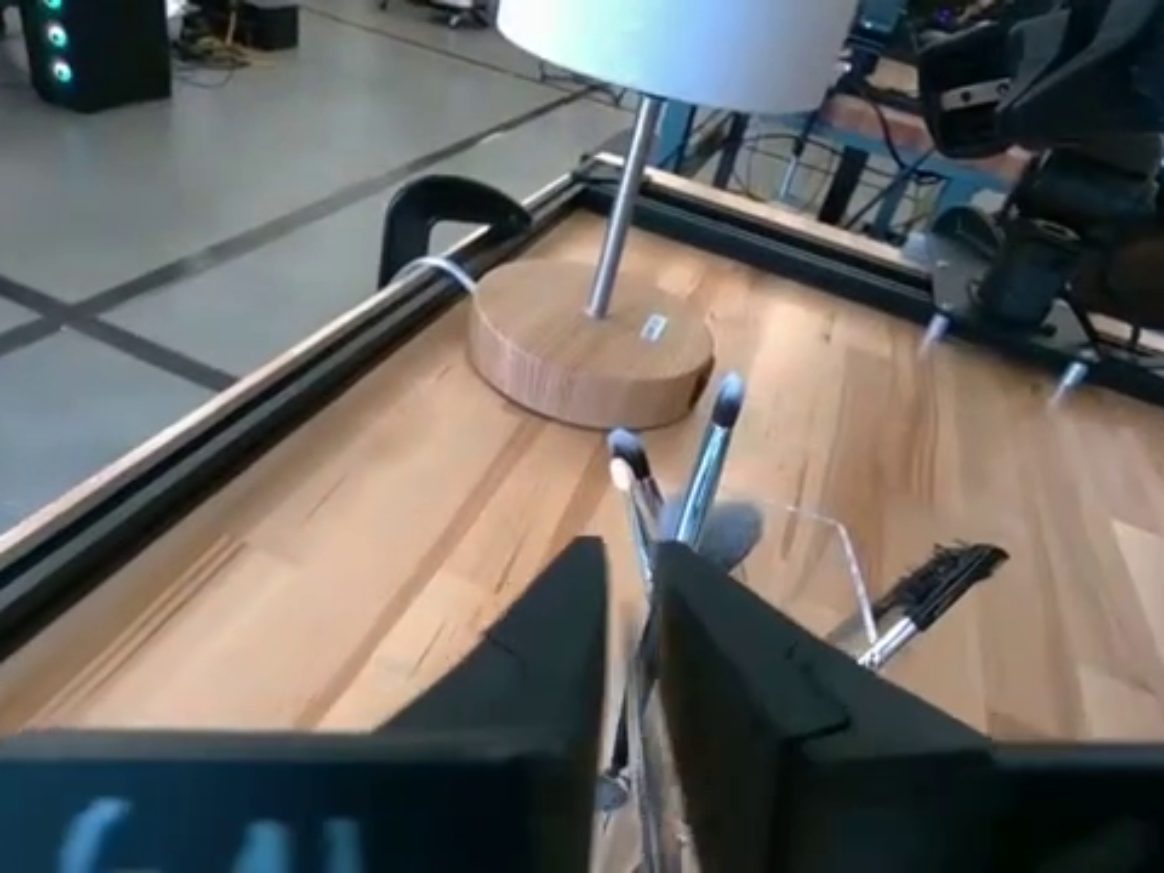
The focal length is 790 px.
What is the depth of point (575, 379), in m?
0.41
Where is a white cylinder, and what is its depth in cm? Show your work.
Position in the image: (740, 56)
Edge pixels: (539, 56), (837, 56)
Apparent size = 837 − 539 = 298 px
Physical size ≈ 13.0 cm
Distance = focal length × physical size / apparent size = 790 × 13.0 / 298 = 34.5 cm
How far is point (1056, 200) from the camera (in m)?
0.56
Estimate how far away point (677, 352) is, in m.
0.44
